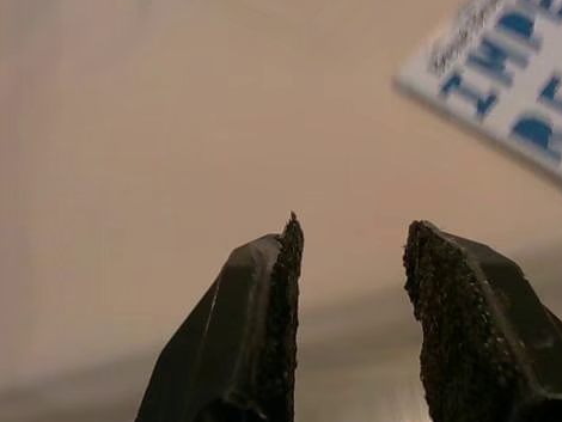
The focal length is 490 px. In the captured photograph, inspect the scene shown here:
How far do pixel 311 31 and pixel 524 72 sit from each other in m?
0.178

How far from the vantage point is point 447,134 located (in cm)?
36.2

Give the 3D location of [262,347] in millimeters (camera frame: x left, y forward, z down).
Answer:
(2, 67, 19)

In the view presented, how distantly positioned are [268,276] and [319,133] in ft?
1.012

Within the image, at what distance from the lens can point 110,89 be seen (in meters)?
0.417

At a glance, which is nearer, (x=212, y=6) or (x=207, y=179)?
(x=207, y=179)

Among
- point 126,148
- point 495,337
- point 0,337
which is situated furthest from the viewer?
point 126,148

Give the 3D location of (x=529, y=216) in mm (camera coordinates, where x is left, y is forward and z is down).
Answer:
(-174, 330, 4)

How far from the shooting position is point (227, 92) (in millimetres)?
402

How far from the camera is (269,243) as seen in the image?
0.291 feet

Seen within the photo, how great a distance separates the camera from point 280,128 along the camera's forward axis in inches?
15.02

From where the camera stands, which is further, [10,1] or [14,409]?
[10,1]

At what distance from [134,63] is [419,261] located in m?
0.387

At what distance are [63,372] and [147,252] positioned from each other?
0.095 meters

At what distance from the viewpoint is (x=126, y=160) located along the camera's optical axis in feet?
1.261

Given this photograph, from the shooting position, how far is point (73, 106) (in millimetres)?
414

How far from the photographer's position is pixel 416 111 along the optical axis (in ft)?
1.224

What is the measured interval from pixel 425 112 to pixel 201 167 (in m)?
0.179

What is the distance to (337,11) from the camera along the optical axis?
42.7 centimetres

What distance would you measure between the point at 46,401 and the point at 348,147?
28.2cm

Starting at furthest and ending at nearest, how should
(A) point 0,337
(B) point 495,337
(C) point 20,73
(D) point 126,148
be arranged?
(C) point 20,73 → (D) point 126,148 → (A) point 0,337 → (B) point 495,337

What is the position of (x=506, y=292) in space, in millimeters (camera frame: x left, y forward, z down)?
(-33, 69, 12)

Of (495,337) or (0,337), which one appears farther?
(0,337)
